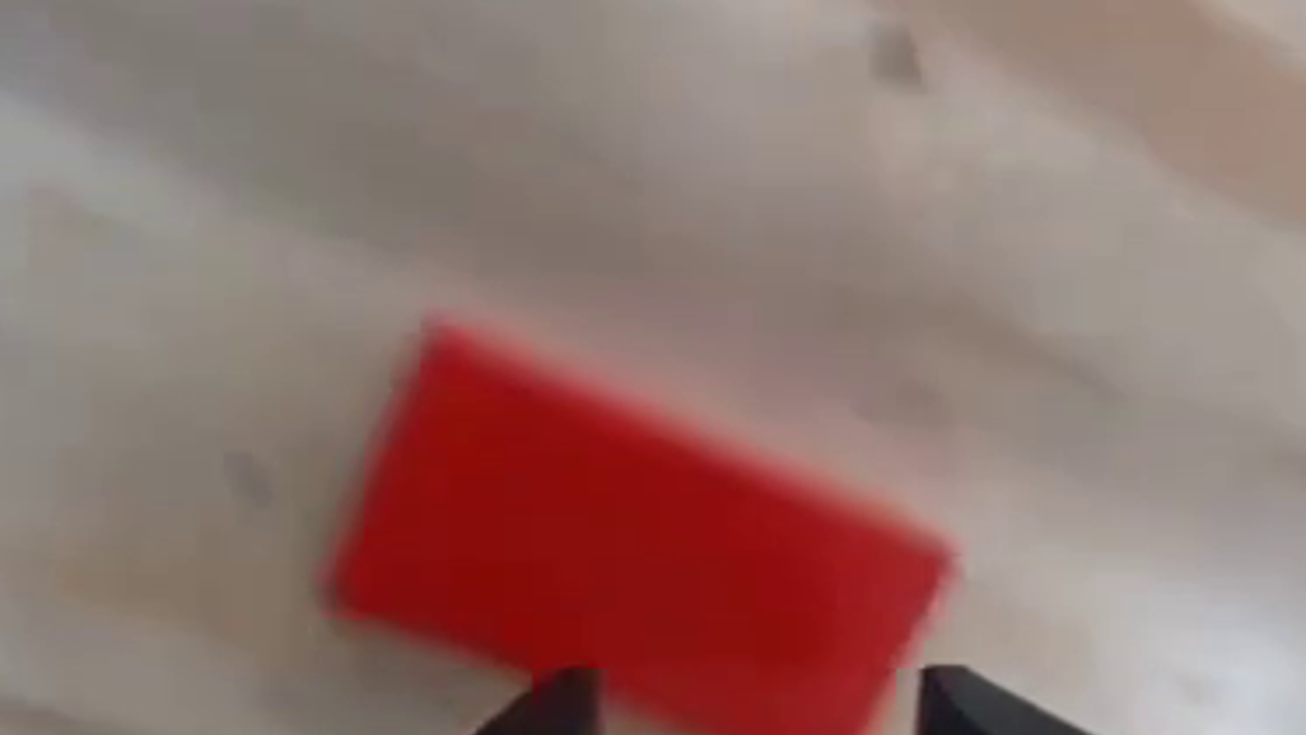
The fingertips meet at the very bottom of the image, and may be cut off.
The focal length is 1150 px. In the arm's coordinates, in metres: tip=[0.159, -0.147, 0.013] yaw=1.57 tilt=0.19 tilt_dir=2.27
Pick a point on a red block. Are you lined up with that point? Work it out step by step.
Red block: pixel (568, 537)
Spot straight below the gripper: (722, 614)
Error right in the image: about -0.019 m
Error up in the image: about 0.010 m
Image right, in the arm's axes = (cos(yaw), sin(yaw)) = (cos(1.57), sin(1.57)) = (0.001, 1.000)
Image up, in the arm's axes = (-sin(yaw), cos(yaw)) = (-1.000, 0.001)
Move = error right * image right + error up * image up = -0.019 * (0.001, 1.000) + 0.010 * (-1.000, 0.001) = (-0.010, -0.019) m
Goal = tip + move = (0.159, -0.147) + (-0.010, -0.019) = (0.149, -0.166) m
Length of the move = sqrt((-0.010)^2 + (-0.019)^2) = 0.021 m
Lined up (within 0.02 m)? 0.021 >= 0.02, so no
